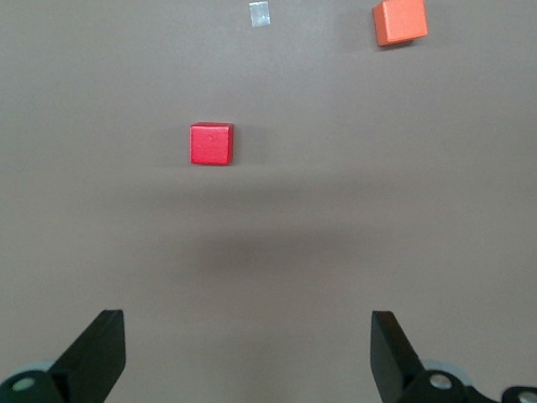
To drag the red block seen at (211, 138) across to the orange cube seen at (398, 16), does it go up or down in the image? up
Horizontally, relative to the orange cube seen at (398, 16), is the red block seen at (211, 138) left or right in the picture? left
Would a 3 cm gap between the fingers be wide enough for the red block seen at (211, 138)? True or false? false
